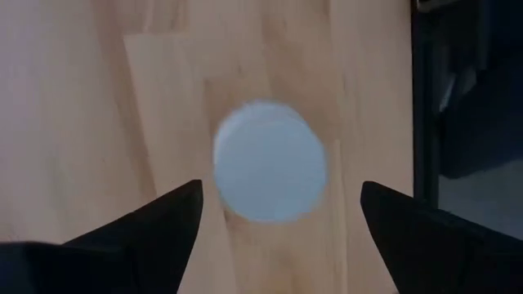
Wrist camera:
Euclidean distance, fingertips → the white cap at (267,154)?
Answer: roughly 2.5 cm
